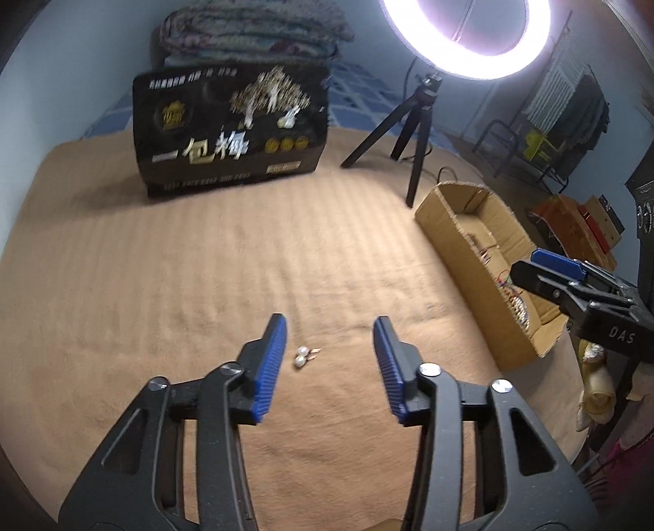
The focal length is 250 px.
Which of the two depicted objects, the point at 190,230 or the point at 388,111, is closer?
the point at 190,230

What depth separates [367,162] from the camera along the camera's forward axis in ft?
1.353

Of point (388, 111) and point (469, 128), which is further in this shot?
point (469, 128)

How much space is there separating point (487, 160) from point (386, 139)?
5.675 ft

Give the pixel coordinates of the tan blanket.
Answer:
(204, 266)

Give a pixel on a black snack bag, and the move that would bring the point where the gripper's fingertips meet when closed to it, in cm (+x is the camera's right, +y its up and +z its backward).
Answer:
[229,130], offset (-10.9, 17.6, -11.1)

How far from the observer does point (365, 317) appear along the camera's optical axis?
0.238 meters

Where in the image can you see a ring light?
[466,36]

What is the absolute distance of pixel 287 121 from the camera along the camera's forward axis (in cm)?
27.0

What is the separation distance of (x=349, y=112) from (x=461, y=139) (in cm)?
175.1

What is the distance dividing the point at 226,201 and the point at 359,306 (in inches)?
7.55

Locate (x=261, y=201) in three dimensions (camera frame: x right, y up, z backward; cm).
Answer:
(-7.9, 6.7, -29.1)

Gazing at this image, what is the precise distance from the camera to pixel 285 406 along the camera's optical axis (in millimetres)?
172

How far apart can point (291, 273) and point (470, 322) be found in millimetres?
220

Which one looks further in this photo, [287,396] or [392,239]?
[392,239]

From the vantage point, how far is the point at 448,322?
258 mm

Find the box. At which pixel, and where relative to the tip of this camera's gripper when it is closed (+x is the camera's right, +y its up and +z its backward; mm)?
(462, 249), offset (159, 44, -137)

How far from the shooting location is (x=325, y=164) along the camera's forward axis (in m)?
0.374

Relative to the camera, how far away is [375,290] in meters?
0.259

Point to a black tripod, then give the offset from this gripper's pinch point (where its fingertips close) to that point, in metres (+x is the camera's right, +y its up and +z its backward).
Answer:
[421, 134], offset (0.135, 0.211, -0.184)

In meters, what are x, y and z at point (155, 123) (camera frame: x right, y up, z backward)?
(-0.178, 0.139, -0.188)

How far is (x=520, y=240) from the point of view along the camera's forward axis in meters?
0.329
